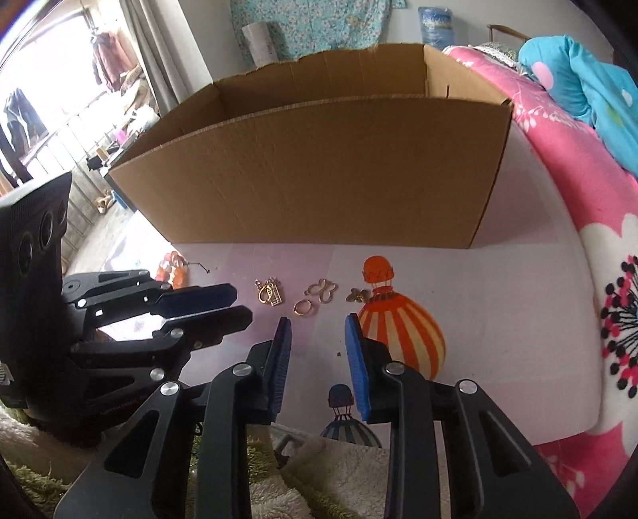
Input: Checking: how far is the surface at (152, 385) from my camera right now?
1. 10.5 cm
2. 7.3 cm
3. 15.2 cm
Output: 2
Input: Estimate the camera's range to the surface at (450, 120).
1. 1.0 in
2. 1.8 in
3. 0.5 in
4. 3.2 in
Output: 4
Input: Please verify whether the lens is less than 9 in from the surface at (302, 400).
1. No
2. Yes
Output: 2
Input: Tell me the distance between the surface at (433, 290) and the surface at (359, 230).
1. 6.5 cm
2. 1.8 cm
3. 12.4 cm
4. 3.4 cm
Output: 1
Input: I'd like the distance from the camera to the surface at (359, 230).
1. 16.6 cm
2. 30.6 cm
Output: 1
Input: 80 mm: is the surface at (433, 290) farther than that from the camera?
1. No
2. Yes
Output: 2
